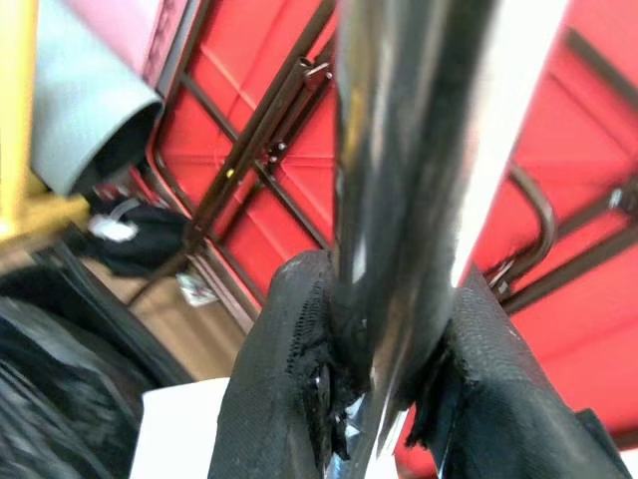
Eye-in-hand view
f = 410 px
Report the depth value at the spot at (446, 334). Around 0.062 m
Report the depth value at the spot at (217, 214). Around 0.733 m
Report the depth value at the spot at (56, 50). Around 0.682 m
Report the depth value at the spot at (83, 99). Around 0.689 m
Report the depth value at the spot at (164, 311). Around 0.923 m
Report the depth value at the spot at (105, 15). Around 0.819 m
